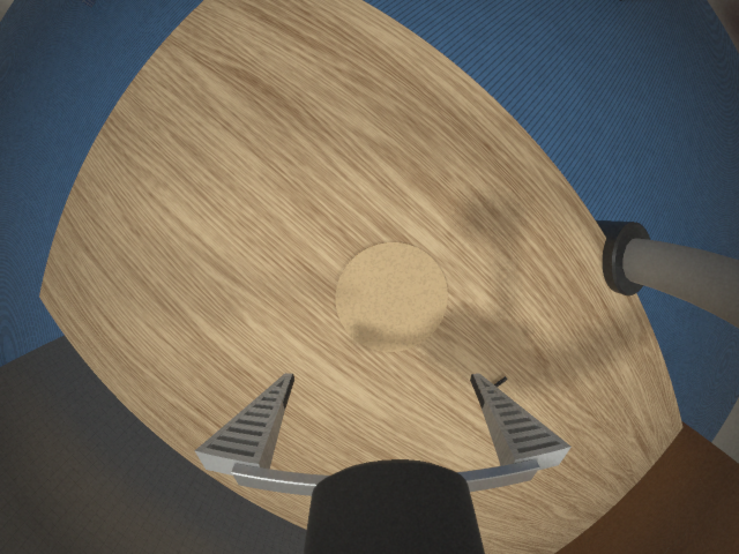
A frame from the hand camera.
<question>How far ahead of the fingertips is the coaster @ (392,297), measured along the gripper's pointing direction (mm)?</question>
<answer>107</answer>
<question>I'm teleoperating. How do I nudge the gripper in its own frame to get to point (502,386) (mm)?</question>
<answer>right: 140, down: 101, forward: 96</answer>
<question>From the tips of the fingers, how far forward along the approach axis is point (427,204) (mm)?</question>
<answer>128</answer>
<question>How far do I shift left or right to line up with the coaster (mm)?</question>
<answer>right: 12</answer>
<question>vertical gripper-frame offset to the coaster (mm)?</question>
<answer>up: 6</answer>
